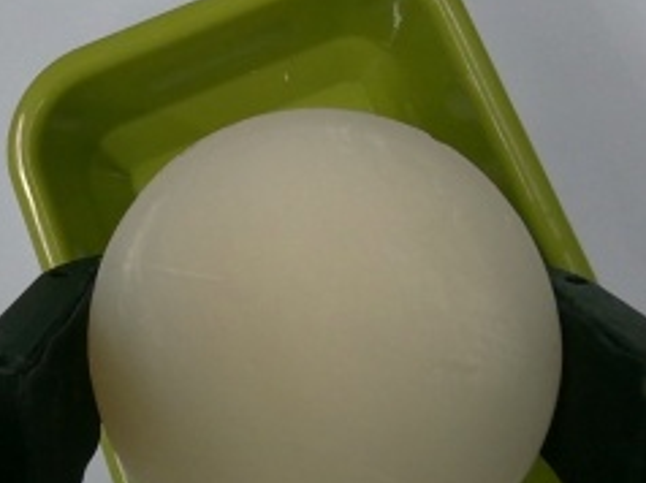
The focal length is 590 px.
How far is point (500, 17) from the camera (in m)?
0.145
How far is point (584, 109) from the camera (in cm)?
14.0
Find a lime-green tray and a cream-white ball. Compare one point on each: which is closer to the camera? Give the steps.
Lime-green tray: at (343, 31), depth ≈ 12.6 cm
Cream-white ball: at (327, 337), depth ≈ 7.2 cm
Depths: 7.2 < 12.6
Answer: cream-white ball
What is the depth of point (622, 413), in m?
0.068
